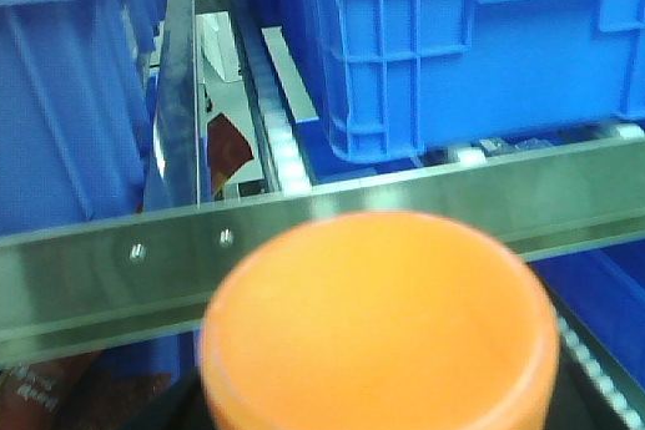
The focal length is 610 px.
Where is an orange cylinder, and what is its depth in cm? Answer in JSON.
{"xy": [381, 344], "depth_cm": 7.9}
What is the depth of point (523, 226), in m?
0.500
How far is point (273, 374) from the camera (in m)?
0.077
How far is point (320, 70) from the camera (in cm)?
57.1
